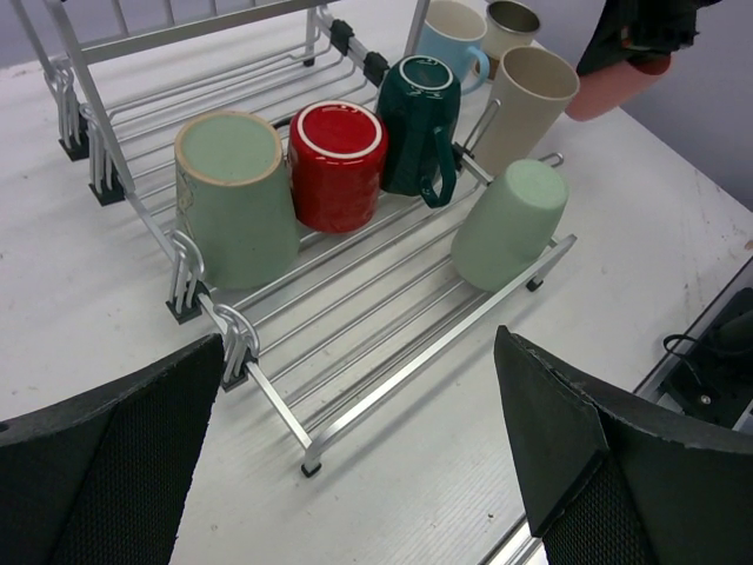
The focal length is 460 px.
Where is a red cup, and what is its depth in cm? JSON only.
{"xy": [338, 140], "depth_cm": 36.9}
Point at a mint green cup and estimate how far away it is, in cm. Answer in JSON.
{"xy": [506, 232], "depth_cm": 36.7}
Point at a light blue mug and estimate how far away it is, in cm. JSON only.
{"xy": [466, 24], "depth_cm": 57.0}
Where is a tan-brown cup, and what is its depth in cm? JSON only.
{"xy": [547, 85], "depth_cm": 50.9}
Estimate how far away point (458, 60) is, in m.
0.547
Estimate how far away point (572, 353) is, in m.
0.466
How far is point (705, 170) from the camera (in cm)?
69.0
